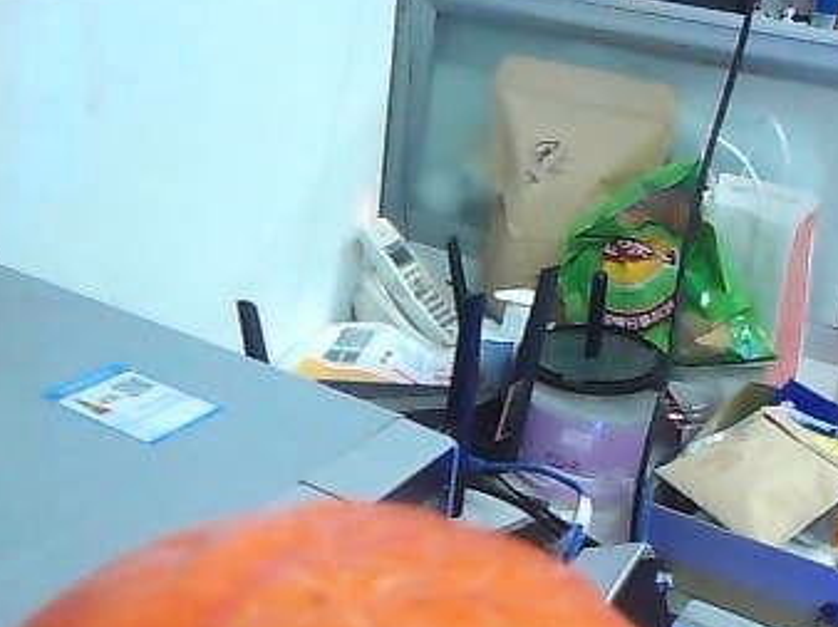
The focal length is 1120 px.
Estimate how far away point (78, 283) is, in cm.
85.5
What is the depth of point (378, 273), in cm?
117.0
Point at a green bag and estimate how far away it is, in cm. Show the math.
Location: (628, 239)
Opposite edges: (614, 197), (683, 362)
Size in the image = sqrt((683 - 614)^2 + (362 - 197)^2) = 179 px
Actual size: about 16.9 cm
Depth = focal length * actual size / size in the image = 1120 * 16.9 / 179 = 105.7 cm
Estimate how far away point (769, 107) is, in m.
1.109
